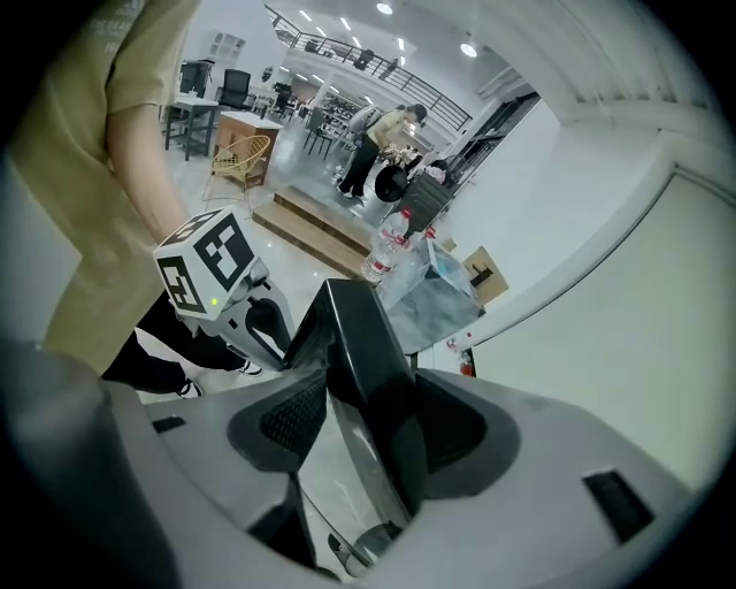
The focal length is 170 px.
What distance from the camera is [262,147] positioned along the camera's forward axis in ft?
4.079

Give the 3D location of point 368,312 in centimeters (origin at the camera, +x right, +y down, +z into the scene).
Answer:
(-0.2, 1.8, 12.4)

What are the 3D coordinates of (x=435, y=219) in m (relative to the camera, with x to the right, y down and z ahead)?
(0.851, -0.909, 2.134)

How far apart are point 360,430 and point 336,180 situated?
3299mm

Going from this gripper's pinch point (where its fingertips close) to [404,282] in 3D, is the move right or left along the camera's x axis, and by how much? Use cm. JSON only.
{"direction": "right", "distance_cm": 23.8}

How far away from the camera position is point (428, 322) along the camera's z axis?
118.4 centimetres

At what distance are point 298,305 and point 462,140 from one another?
22.990ft

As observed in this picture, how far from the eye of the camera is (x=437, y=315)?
1.122 m

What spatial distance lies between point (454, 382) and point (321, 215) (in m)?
2.012

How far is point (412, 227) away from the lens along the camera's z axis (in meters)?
2.217

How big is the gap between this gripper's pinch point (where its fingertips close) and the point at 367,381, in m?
0.010

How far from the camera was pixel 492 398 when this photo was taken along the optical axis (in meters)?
0.064

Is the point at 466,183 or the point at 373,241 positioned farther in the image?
the point at 466,183

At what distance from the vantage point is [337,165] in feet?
10.165

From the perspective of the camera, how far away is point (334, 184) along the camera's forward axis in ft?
8.328

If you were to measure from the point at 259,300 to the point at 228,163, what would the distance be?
2480mm

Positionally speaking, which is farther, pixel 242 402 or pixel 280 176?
pixel 280 176

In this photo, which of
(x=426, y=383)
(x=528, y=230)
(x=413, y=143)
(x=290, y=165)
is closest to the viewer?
(x=426, y=383)

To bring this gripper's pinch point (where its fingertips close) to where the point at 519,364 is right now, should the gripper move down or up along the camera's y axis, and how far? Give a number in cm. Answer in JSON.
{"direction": "down", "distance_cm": 42.3}

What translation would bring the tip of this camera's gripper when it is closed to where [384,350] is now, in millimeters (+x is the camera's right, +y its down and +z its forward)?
(16, -11, 5)

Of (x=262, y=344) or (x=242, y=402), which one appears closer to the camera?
(x=242, y=402)

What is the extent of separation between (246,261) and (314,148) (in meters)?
3.960

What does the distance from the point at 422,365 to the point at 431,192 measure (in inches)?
76.34

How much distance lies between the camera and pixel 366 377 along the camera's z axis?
10.0cm

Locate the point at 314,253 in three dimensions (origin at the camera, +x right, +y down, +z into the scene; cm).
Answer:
(-55.4, -33.8, 165.3)

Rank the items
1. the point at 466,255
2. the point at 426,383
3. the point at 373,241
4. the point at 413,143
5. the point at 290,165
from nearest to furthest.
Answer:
the point at 426,383, the point at 466,255, the point at 373,241, the point at 290,165, the point at 413,143

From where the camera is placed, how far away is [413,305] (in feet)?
3.619
